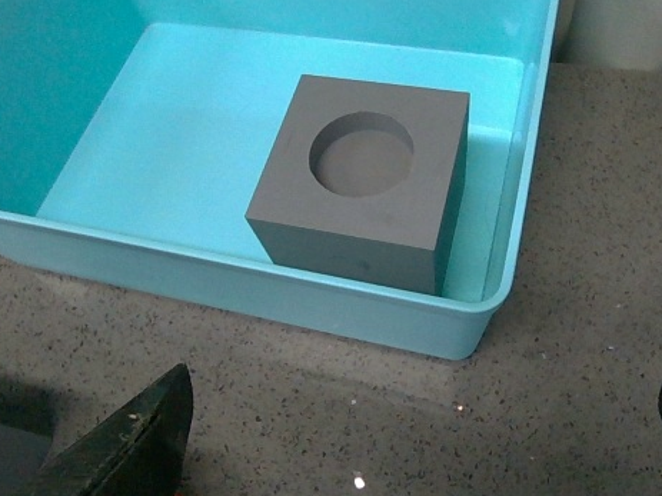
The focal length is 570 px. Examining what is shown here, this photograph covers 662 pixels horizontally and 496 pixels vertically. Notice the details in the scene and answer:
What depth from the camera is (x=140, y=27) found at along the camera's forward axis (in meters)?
0.46

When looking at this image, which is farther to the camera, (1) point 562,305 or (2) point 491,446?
(1) point 562,305

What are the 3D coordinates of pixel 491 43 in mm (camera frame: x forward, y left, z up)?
(384, -110, 140)

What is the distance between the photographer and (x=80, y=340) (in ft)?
1.14

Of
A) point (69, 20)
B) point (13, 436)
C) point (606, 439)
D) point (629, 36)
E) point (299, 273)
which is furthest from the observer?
point (69, 20)

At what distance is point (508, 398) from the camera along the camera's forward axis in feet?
0.94

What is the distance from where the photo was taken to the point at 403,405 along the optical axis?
0.966 ft

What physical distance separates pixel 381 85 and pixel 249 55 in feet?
0.58

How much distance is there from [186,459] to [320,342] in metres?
0.09

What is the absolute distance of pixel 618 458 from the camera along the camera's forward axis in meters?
0.26

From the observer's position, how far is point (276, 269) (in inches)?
9.06

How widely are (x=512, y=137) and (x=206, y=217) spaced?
0.658ft

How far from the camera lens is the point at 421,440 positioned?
0.28 m

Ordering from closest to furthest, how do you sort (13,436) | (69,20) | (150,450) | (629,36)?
(150,450)
(13,436)
(629,36)
(69,20)

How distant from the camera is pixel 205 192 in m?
0.38

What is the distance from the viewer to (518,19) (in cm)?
36.2

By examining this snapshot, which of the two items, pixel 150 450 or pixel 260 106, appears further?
pixel 260 106

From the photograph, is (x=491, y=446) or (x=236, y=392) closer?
(x=491, y=446)

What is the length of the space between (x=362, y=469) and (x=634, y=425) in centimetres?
13.6

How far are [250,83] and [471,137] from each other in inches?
6.50

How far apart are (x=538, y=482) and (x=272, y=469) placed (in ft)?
0.43

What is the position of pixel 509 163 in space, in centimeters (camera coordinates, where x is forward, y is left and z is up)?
(33.2, -10.6, 5.0)

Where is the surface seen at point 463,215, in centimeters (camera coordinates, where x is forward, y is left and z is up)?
(34.0, -8.0, 2.0)
